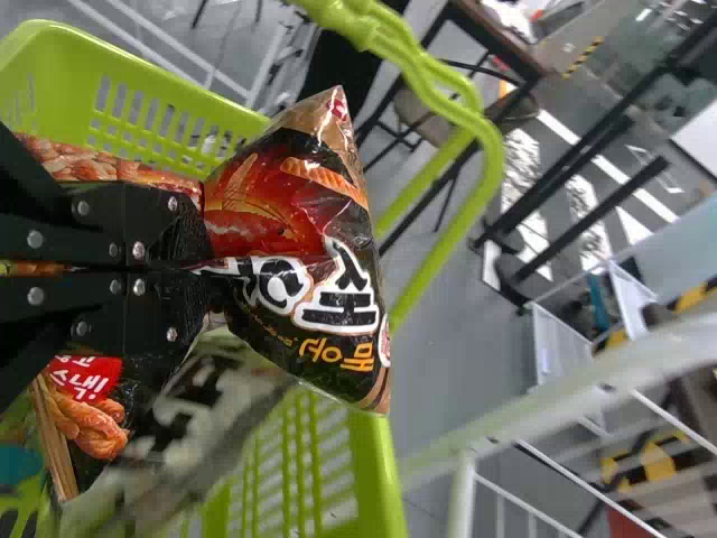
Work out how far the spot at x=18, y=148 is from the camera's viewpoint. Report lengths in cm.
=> 9.7
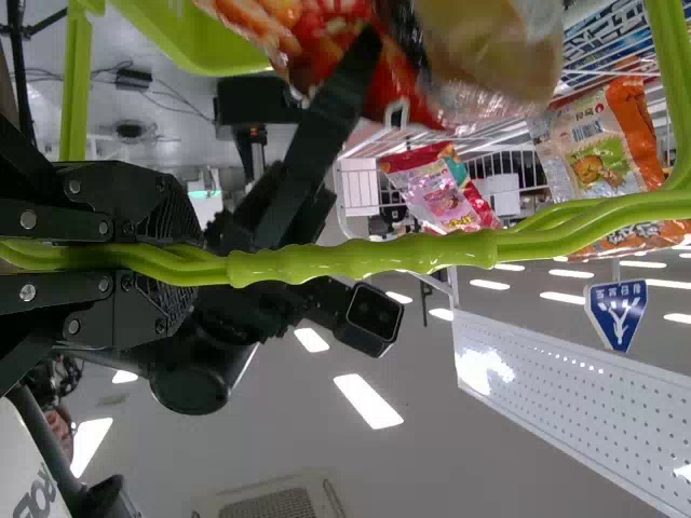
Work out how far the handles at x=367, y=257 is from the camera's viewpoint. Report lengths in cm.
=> 13.6
